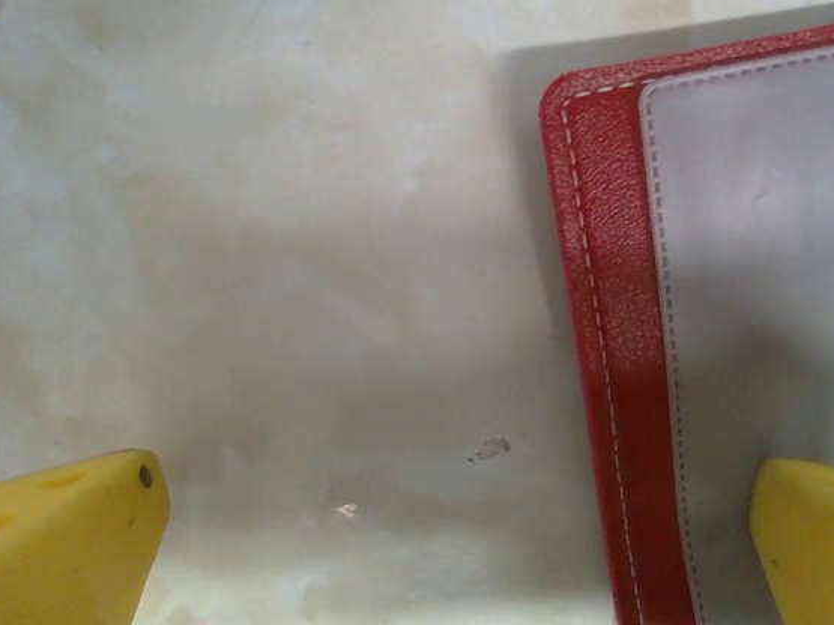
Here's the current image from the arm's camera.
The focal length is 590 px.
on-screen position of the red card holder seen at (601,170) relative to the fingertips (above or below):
above
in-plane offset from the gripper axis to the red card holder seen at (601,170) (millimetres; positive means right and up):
(21, 47)
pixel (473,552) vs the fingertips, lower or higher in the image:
lower
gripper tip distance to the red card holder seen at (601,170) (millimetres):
53
